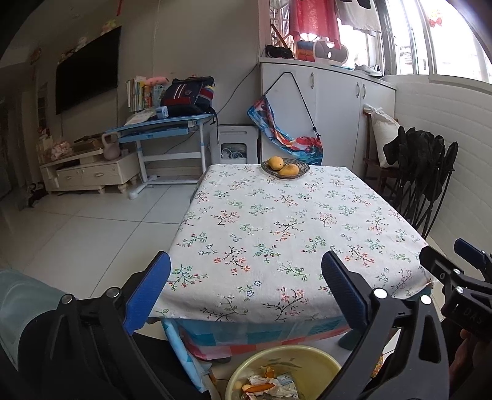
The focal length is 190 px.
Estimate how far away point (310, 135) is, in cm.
130.1
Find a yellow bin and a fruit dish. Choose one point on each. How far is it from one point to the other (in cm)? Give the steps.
Yellow bin: pixel (307, 354), depth: about 26.9 cm
Fruit dish: pixel (285, 168), depth: about 53.5 cm
Difference in the image plane: about 40.0 cm
Depth difference = 53.5 - 26.9 = 26.6 cm
Total distance = sqrt(difference in the image plane^2 + depth difference^2) = sqrt(40.0^2 + 26.6^2) = 48.0 cm
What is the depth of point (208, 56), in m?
1.225
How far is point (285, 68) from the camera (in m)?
1.079
